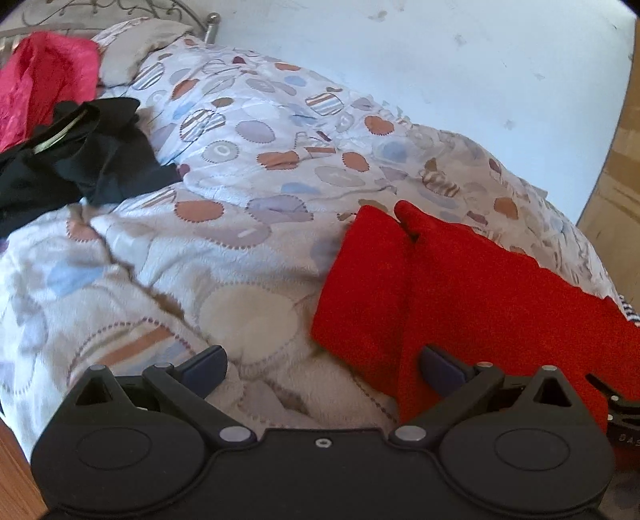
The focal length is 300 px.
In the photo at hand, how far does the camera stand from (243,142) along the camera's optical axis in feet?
1.196

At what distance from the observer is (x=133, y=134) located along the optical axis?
0.356 m

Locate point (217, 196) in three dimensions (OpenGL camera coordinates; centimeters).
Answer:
(-10.8, 8.1, -28.3)

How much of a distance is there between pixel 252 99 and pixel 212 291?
38.1 cm

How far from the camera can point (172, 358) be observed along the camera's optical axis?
0.143m

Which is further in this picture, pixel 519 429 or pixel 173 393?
pixel 173 393

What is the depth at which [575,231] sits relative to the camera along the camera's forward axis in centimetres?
55.3

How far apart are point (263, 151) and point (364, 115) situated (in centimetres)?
26.5

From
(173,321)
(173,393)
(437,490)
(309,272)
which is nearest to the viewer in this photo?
(437,490)

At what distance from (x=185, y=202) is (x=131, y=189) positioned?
85 mm

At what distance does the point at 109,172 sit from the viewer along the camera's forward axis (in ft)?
0.841

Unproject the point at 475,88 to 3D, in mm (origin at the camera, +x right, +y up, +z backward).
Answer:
(711, 877, -1060)

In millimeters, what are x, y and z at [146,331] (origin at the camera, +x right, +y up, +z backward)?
(-103, -32, -151)

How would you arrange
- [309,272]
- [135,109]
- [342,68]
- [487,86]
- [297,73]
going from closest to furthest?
1. [309,272]
2. [135,109]
3. [297,73]
4. [487,86]
5. [342,68]

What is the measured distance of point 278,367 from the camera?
15.5cm

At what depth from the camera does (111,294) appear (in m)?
0.160

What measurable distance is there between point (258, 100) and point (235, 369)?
43.8cm

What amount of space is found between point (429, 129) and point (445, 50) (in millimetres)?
933

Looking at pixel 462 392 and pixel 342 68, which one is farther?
pixel 342 68

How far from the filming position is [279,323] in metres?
0.179

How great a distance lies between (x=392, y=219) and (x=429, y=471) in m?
0.236

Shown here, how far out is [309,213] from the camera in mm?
279

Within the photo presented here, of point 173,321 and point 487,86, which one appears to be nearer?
point 173,321
